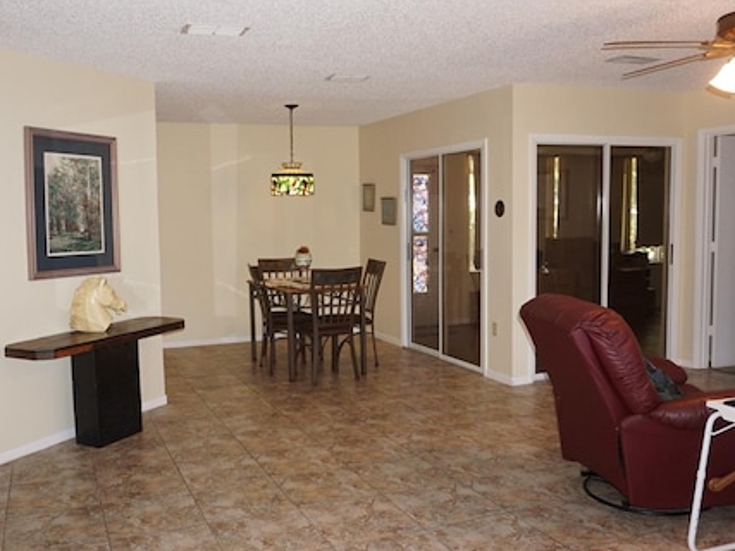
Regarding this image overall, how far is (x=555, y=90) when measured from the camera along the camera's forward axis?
5939 millimetres

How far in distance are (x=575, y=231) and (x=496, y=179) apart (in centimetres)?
82

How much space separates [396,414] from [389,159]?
11.2 ft

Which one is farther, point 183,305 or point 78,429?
point 183,305

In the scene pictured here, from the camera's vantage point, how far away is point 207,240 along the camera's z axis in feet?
25.7

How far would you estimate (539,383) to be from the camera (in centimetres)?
605

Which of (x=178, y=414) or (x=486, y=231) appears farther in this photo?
(x=486, y=231)

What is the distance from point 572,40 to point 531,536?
278cm

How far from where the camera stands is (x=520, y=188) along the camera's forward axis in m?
5.87

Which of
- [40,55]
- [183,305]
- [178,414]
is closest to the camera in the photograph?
[40,55]

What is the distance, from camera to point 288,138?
8.12 meters

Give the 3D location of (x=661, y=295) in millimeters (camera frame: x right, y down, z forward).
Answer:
(2548, 172, 6685)

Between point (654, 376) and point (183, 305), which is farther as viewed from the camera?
point (183, 305)

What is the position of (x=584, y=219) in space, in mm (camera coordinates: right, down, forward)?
(1776, -460, 6284)

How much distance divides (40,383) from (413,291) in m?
4.06

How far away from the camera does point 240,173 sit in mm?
7935

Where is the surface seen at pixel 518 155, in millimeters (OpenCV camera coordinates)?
(1159, -921, 5846)

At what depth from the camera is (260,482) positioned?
151 inches

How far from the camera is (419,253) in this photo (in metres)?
7.44

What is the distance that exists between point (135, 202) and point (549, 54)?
9.46 feet

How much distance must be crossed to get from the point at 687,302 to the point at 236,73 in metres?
4.30

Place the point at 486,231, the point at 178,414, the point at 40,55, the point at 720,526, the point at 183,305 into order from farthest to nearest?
the point at 183,305
the point at 486,231
the point at 178,414
the point at 40,55
the point at 720,526

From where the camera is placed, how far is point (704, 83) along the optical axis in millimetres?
6131
